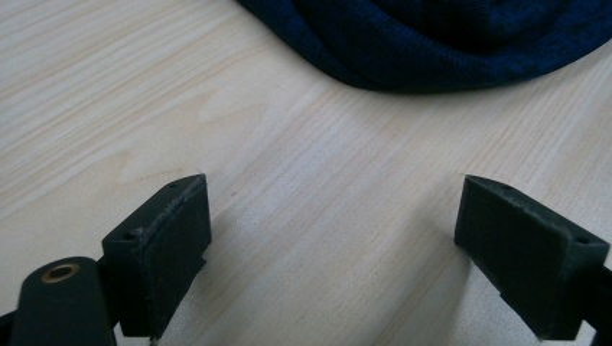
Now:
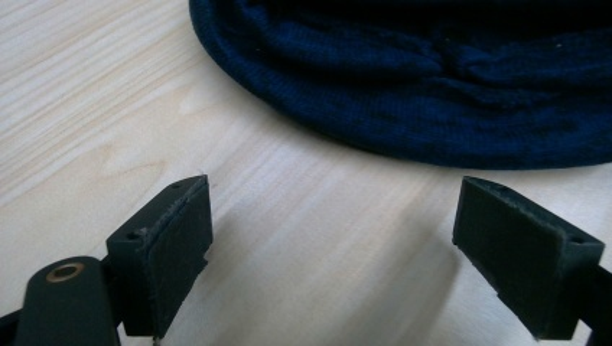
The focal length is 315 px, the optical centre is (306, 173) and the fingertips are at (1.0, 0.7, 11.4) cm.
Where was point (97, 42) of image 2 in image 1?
[117, 51]
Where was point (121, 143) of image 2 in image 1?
[139, 150]
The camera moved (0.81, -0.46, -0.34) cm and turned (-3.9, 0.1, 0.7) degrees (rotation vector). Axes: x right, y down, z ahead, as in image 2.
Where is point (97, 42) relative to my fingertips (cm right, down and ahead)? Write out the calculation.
Same point in image 1: (117, 51)
Lens distortion: small
Without the rotation = (117, 51) rotated by (3.9, -0.1, -0.7) degrees = (109, 28)
Parallax in y = 28 − 42 = -14 px
Pixels from centre = 28 − 173 = -145 px
Depth = (focal length × move down − pixels from centre × move ahead) / parallax = (315 × (-0.46) − (-145) × (-0.34)) / (-14) = (-144.9 − 49.3) / (-14) = -194.2 / (-14) = 13.9 cm
Right of the camera = (x − centre x) × depth / focal length = (97 − 306) × 13.9 / 315 = -9.2 cm
Down from the camera = (y − centre y) × depth / focal length = (42 − 173) × 13.9 / 315 = -5.8 cm
From the fingertips = (right, down, depth) − fingertips = (-9.2, -5.8, 13.9) − (1.0, 0.7, 11.4) = (-10.2, -6.5, 2.5) cm
Between the fingers? no
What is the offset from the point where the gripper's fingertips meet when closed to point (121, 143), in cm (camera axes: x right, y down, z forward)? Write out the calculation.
Same point in image 1: (139, 150)
Lens distortion: small
Without the rotation = (139, 150) rotated by (3.9, -0.1, -0.7) degrees = (137, 130)
Parallax in x = 137 − 121 = 16 px
Pixels from centre = 137 − 306 = -169 px
Depth = (focal length × move right − pixels from centre × move ahead) / parallax = (315 × 0.81 − (-169) × (-0.34)) / 16 = (255.15 − 57.46) / 16 = 197.69 / 16 = 12.4 cm
Right of the camera = (x − centre x) × depth / focal length = (121 − 306) × 12.4 / 315 = -7.3 cm
Down from the camera = (y − centre y) × depth / focal length = (143 − 173) × 12.4 / 315 = -1.2 cm
From the fingertips = (right, down, depth) − fingertips = (-7.3, -1.2, 12.4) − (1.0, 0.7, 11.4) = (-8.3, -1.9, 1.0) cm
Between the fingers? no
